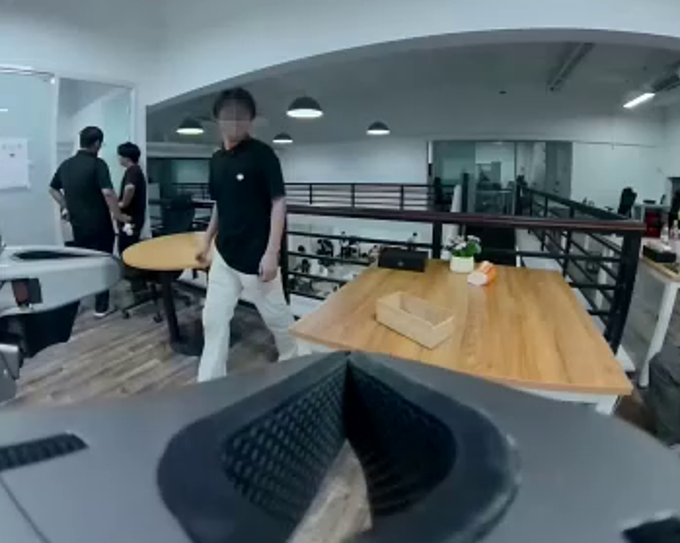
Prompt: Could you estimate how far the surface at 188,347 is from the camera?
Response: Roughly 212.1 cm.

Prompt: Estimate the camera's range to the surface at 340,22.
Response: Around 167.1 cm.

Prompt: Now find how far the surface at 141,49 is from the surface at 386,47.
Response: It comes to 305.4 cm.

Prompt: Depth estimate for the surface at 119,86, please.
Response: It's 250.4 cm away.

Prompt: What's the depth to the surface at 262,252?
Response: Close to 150.2 cm.

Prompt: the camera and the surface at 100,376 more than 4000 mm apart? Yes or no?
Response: no

